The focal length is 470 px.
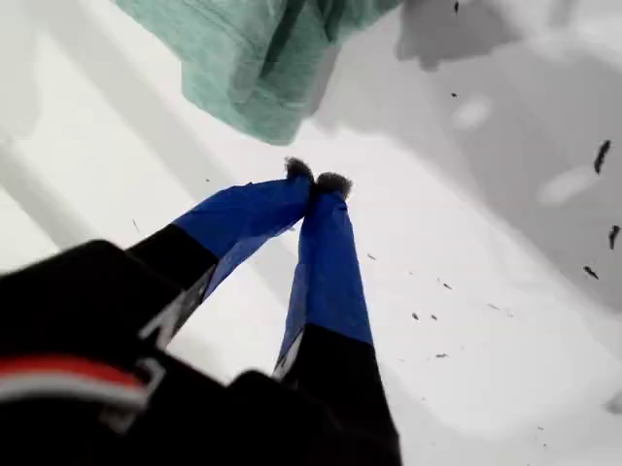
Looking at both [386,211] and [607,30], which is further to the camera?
[386,211]

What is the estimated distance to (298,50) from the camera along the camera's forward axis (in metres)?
0.176

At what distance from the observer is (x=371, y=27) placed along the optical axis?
171 millimetres

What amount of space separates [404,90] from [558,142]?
0.183 feet

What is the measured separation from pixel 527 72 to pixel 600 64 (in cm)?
2.0

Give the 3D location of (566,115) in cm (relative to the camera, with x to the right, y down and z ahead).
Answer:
(8.4, -3.9, 15.7)

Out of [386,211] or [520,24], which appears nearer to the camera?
[520,24]

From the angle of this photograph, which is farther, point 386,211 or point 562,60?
point 386,211

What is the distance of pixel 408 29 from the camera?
166 millimetres

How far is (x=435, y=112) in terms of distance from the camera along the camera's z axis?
0.177 m

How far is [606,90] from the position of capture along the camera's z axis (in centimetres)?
14.7

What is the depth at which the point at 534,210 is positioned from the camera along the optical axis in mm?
179

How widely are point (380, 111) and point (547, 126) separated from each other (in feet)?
0.195

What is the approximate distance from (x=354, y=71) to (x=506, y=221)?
3.28 inches

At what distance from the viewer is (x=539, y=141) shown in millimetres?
165

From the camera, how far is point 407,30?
0.544 feet

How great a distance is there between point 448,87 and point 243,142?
113 millimetres

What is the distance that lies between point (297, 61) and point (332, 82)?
0.71 inches

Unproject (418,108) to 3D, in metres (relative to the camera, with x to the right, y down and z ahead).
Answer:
(0.041, -0.047, 0.180)

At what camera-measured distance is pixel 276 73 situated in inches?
7.21

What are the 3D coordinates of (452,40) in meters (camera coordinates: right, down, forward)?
(0.048, -0.065, 0.161)
